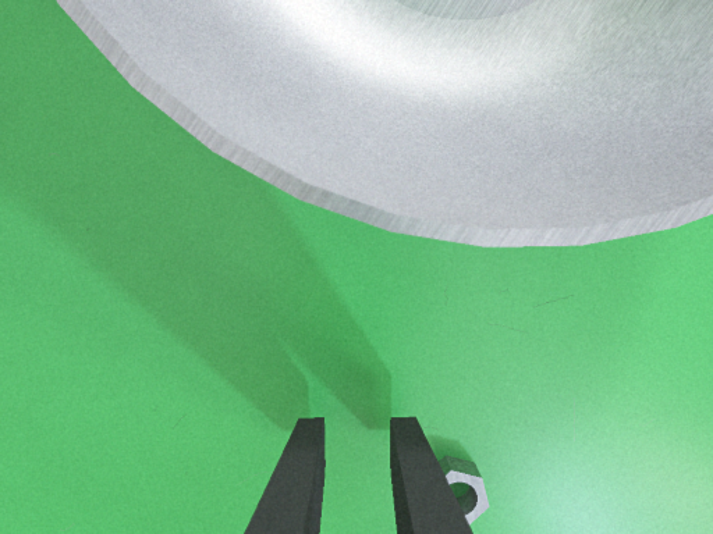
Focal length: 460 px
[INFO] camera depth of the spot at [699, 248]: 13 centimetres
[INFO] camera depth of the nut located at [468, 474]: 13 centimetres
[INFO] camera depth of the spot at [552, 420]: 14 centimetres
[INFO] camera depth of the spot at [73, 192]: 13 centimetres
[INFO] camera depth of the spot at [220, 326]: 13 centimetres
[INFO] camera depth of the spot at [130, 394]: 14 centimetres
